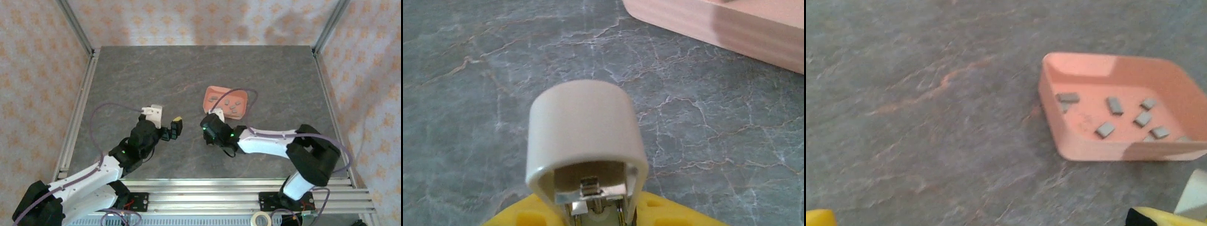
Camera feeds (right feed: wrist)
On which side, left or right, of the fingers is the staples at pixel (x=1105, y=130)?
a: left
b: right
b

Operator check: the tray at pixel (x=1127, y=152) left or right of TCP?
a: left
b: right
b

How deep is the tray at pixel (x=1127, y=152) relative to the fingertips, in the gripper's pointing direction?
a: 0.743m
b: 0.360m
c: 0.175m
c

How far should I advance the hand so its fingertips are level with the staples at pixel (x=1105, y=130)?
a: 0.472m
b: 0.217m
b

